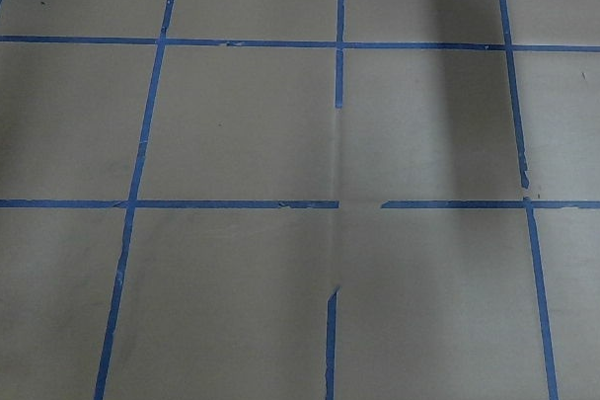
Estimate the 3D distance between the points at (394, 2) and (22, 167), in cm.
54.2
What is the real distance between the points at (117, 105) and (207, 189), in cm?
17.4
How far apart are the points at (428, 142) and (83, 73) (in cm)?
47.5
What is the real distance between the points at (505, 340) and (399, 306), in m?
0.126
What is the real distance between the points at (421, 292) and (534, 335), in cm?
13.6
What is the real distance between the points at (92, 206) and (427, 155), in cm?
41.9
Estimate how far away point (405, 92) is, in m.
0.941
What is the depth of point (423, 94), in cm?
93.8
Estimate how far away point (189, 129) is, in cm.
90.0
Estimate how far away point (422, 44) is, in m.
0.979
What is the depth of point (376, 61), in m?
0.952
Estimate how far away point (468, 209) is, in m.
0.859
